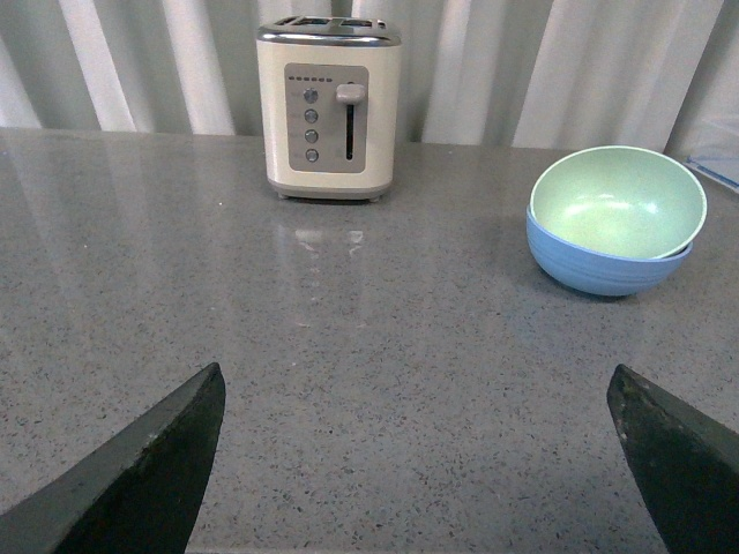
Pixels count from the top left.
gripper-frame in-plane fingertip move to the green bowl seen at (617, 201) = 22.7 centimeters right; 8.0 centimeters down.
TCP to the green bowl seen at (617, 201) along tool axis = 33.8 centimeters.
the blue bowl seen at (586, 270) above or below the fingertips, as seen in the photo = Above.
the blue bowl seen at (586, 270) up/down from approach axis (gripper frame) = 10.5 centimeters down.
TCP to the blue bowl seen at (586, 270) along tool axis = 24.5 centimeters.
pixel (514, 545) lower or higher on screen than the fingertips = Lower.
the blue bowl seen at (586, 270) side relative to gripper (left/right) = Right.
